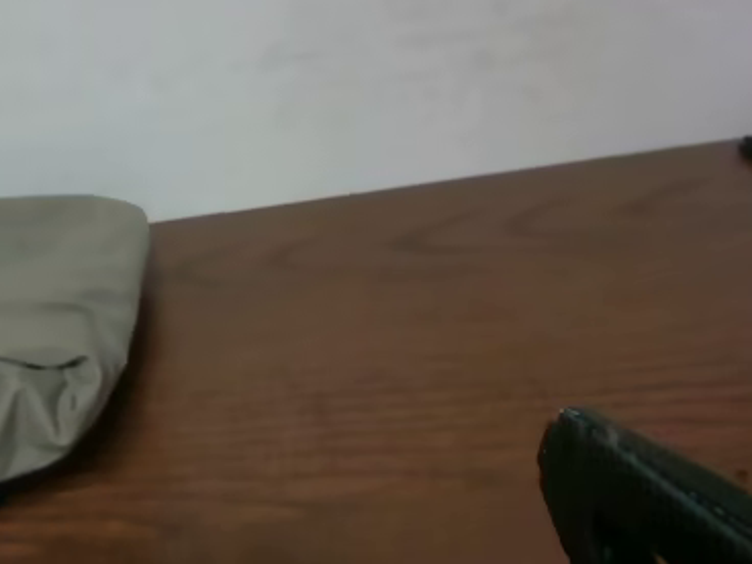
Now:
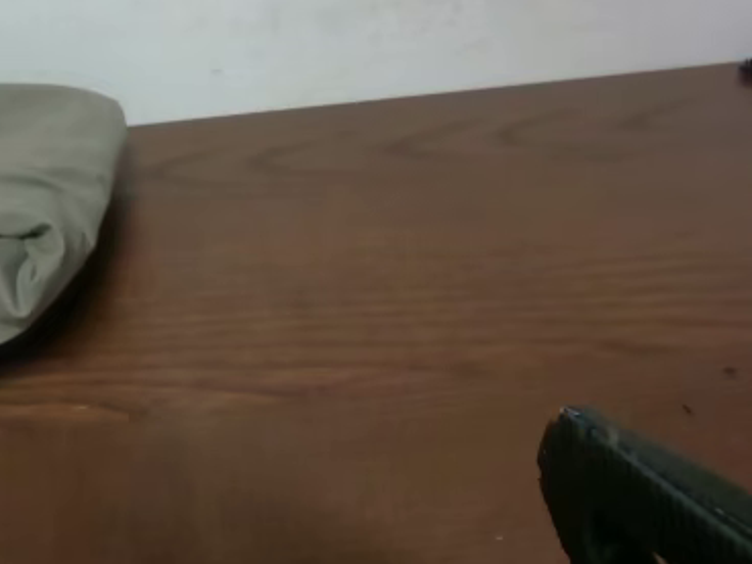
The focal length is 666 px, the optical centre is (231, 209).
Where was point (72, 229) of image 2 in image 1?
[106, 353]
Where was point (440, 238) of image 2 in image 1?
[453, 336]
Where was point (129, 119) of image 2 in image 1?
[151, 218]
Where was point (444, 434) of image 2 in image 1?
[464, 546]
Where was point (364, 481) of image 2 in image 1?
out of view
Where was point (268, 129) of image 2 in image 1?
[284, 223]
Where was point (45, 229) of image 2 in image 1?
[83, 359]
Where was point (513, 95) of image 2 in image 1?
[518, 180]
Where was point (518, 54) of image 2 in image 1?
[520, 140]
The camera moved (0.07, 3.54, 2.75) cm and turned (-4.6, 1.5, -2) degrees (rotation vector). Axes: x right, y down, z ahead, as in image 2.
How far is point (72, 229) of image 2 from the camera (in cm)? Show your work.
In image 1: (106, 353)
Lens distortion: small
Corrected for the turn = (106, 353) rotated by (4.6, -1.5, 2) degrees = (86, 294)
Parallax in y = 294 − 229 = 65 px
Pixels from centre = 294 − 209 = 85 px
Depth = (focal length × move down − pixels from centre × move ahead) ÷ parallax = (666 × 3.54 − 85 × 2.75) ÷ 65 = (2357.64 − 233.75) ÷ 65 = 2123.89 ÷ 65 = 32.7 cm
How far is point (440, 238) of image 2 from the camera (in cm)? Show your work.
In image 1: (453, 336)
Lens distortion: small
Corrected for the turn = (453, 336) rotated by (4.6, -1.5, 2) degrees = (428, 288)
Parallax in y = 288 − 238 = 50 px
Pixels from centre = 288 − 209 = 79 px
Depth = (focal length × move down − pixels from centre × move ahead) ÷ parallax = (666 × 3.54 − 79 × 2.75) ÷ 50 = (2357.64 − 217.25) ÷ 50 = 2140.39 ÷ 50 = 42.8 cm
